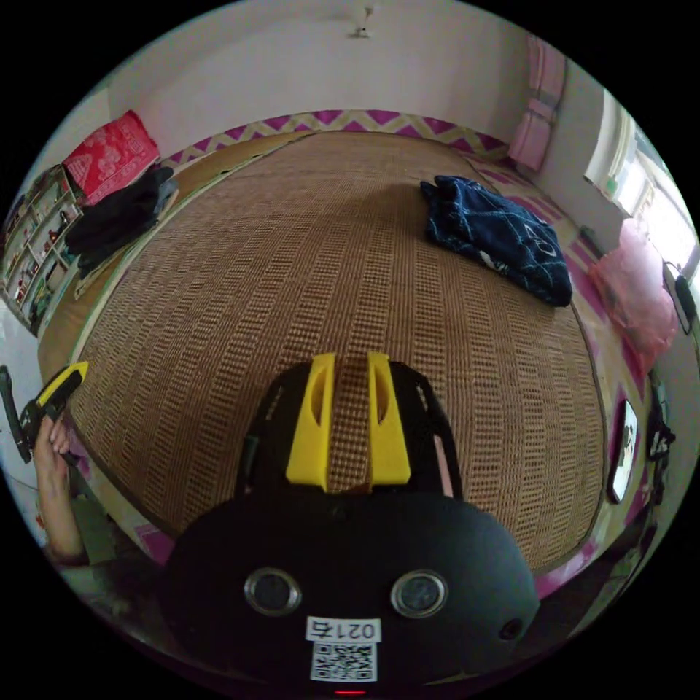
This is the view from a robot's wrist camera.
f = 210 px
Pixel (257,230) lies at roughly 338 mm from the camera.
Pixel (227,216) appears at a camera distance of 383 mm.
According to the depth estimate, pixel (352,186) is 429 mm from the camera.
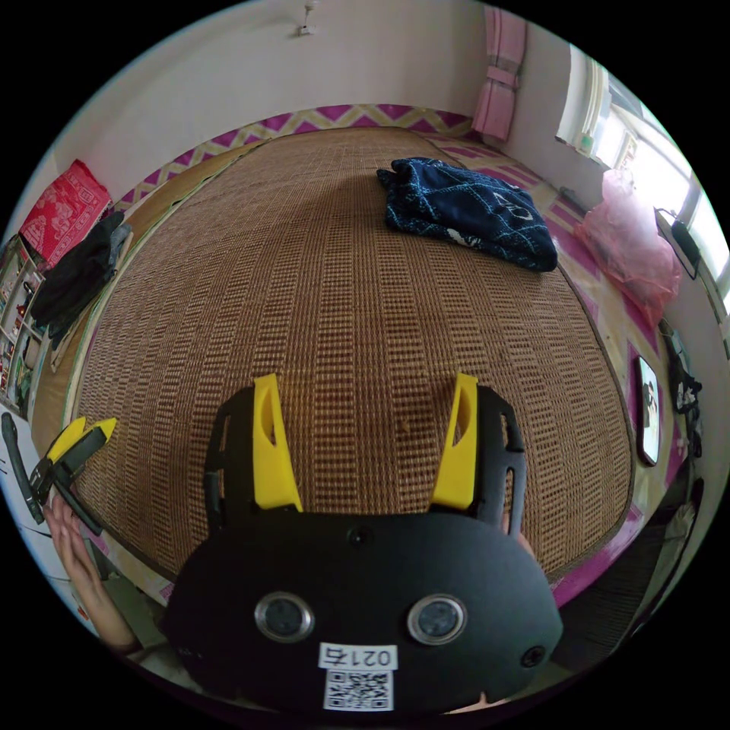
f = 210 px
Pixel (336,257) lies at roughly 277 mm from the camera.
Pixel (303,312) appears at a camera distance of 239 mm.
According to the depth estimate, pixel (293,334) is 227 mm from the camera.
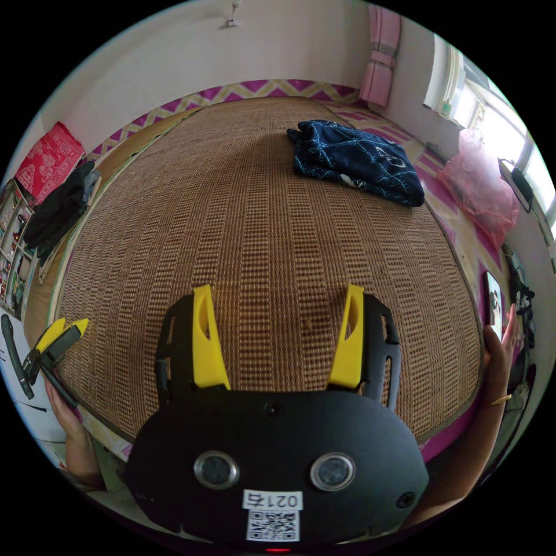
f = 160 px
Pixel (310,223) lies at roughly 250 mm from the camera.
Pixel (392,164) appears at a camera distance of 262 mm.
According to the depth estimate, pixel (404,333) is 180 mm from the camera.
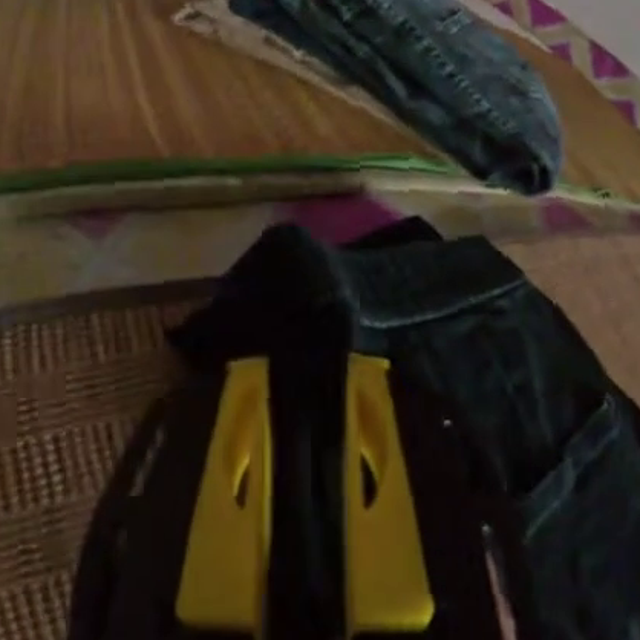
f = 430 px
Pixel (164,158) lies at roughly 414 mm from the camera.
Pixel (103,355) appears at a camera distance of 278 mm.
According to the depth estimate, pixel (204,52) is 568 mm from the camera.
